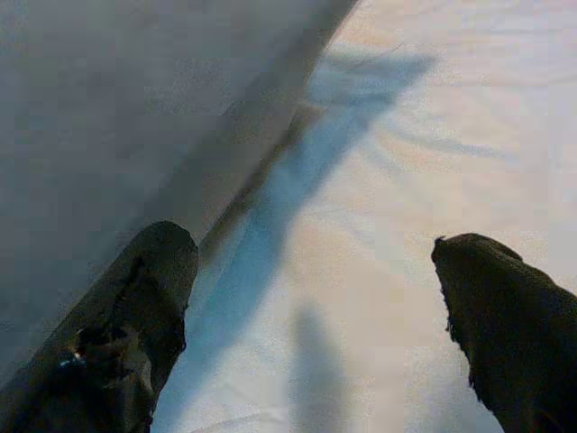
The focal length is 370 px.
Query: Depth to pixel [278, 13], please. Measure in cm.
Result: 16.5 centimetres
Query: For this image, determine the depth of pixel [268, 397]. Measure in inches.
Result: 6.0 inches
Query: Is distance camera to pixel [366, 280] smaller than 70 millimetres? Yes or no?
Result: no
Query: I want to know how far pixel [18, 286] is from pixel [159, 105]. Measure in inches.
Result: 3.0 inches
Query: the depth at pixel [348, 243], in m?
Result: 0.180 metres
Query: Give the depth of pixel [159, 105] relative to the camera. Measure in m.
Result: 0.135 metres
